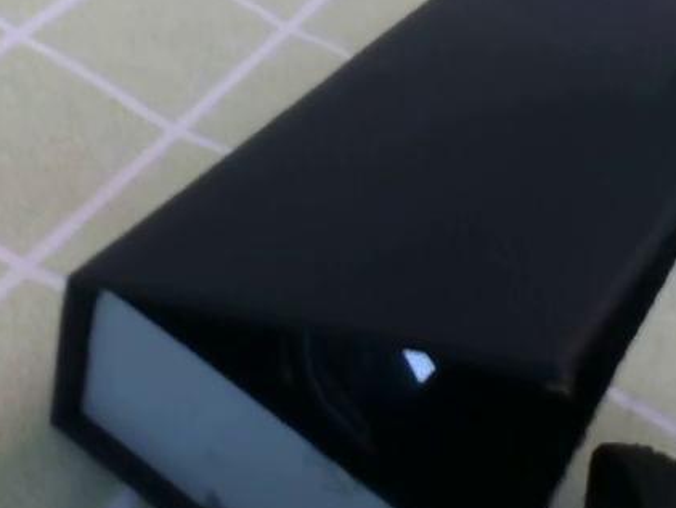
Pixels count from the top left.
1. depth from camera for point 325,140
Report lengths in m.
0.136 metres.
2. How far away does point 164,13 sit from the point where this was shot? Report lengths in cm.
21.7 centimetres.
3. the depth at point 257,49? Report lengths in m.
0.219 metres.
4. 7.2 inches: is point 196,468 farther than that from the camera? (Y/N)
N.
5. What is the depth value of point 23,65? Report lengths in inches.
7.7 inches.
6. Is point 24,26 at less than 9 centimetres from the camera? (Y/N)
N.
